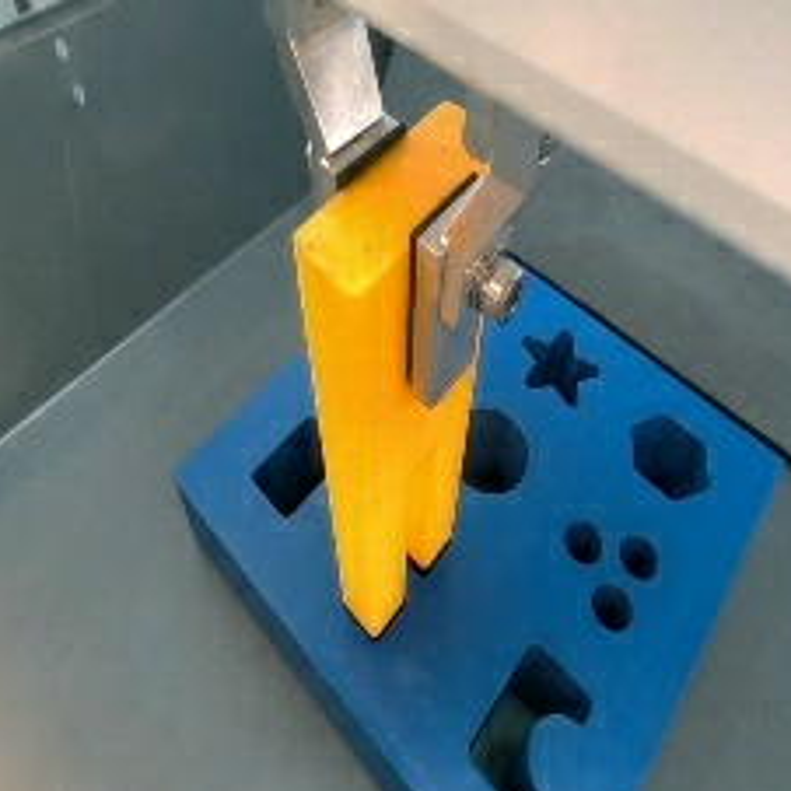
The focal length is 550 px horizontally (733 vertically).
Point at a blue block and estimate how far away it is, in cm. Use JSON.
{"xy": [516, 712], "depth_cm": 27.2}
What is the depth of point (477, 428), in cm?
31.0
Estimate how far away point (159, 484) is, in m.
0.34
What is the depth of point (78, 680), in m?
0.28
